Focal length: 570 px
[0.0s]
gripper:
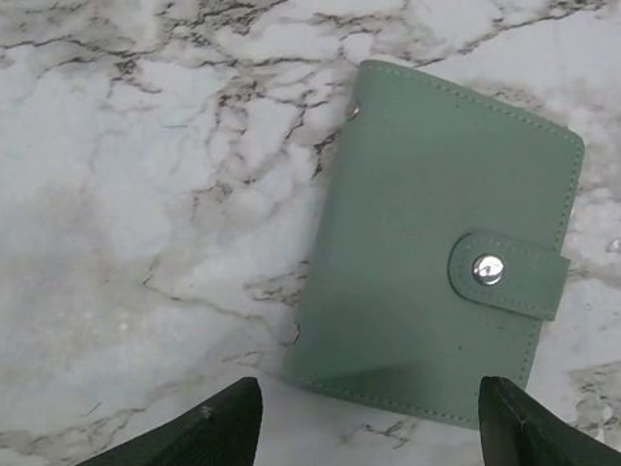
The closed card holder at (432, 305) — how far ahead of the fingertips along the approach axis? roughly 38mm
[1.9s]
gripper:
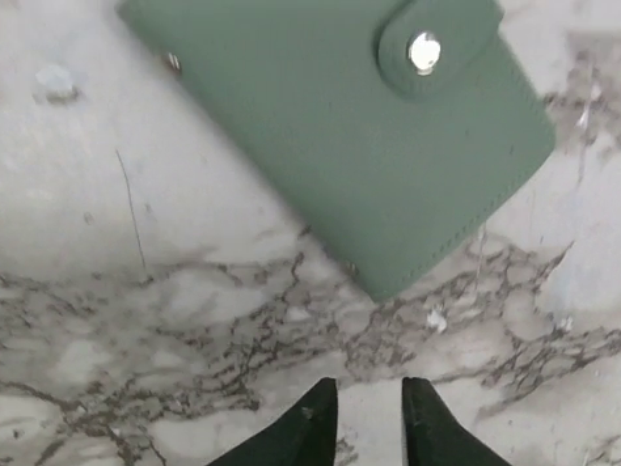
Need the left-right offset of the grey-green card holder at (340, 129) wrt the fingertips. left by 8mm
